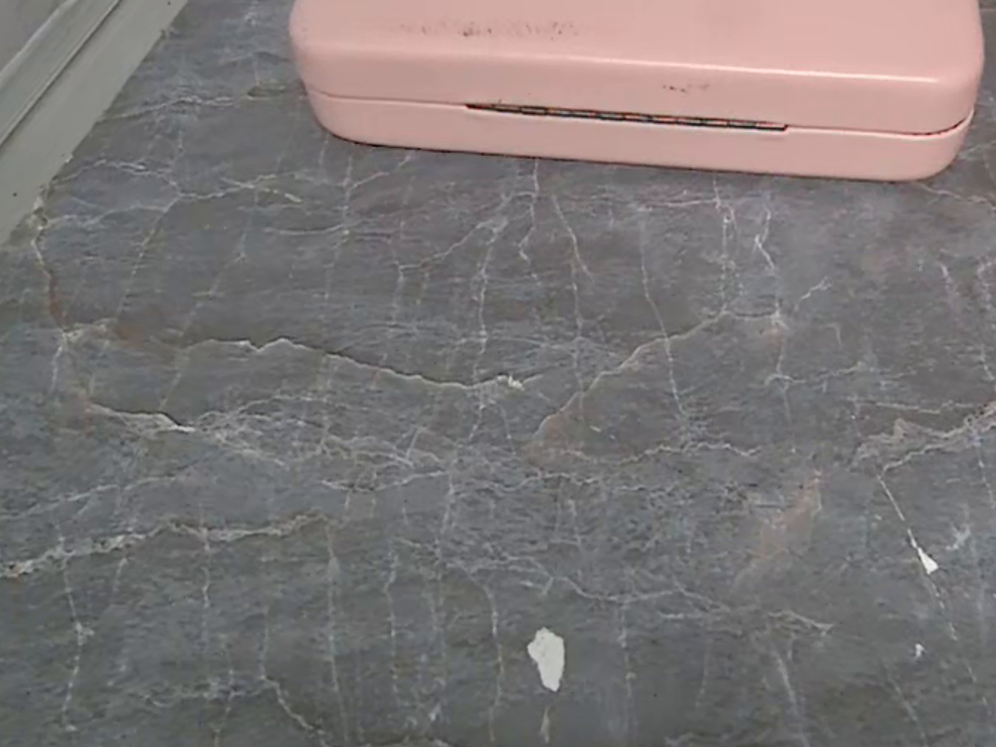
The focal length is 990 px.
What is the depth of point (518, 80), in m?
0.223
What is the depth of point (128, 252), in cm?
22.6
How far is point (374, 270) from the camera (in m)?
0.223
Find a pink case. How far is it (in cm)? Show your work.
Location: (547, 27)
Edges: (293, 11), (982, 49)
Span in pixels = √((982 − 293)² + (49 − 11)²) = 690 px
True span ≈ 15.6 cm
Depth = focal length × true span / span in pixels = 990 × 15.6 / 690 = 22.4 cm
